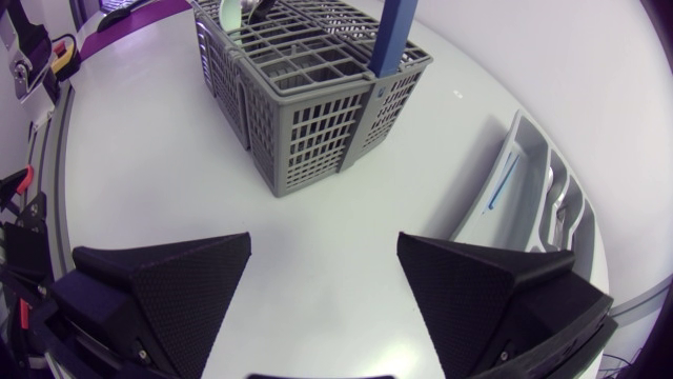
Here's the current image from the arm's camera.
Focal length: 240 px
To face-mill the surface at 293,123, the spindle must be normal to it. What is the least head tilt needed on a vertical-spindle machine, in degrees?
87
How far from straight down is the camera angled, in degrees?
31
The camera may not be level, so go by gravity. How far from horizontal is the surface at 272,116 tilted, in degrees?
88
